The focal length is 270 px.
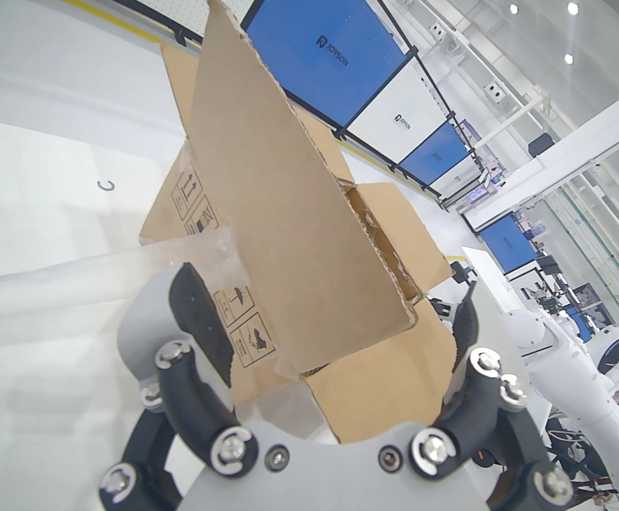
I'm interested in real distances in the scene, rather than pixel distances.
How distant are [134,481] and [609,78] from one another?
7231 millimetres

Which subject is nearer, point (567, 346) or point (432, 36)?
point (567, 346)

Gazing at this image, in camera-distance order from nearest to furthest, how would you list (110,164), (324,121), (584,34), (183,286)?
(183,286)
(110,164)
(324,121)
(584,34)

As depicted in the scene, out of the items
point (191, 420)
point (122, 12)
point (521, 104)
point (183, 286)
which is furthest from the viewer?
point (521, 104)

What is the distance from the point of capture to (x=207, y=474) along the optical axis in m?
0.06

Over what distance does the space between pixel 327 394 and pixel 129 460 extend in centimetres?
14.5

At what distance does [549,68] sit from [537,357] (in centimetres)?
709.3

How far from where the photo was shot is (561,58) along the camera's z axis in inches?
173.05

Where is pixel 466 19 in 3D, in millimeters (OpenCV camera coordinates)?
(3279, -5022, 5277)

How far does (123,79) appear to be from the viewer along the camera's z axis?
139.1cm

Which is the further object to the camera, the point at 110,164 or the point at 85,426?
the point at 110,164

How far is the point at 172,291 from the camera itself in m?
0.10

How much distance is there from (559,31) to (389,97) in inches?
177.62

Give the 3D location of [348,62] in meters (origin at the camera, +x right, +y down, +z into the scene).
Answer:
(0.341, -1.730, 2.409)

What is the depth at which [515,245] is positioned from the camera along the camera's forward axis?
16.696 ft

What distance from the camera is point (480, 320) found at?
0.297 feet

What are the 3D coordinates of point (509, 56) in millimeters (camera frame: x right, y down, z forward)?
(4035, -4090, 4996)

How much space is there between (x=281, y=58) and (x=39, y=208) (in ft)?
8.13

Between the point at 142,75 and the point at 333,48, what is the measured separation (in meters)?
1.54

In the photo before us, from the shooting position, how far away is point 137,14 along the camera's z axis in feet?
5.74

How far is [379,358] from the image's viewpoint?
254 millimetres

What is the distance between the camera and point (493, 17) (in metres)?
5.04

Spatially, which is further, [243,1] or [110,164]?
[243,1]
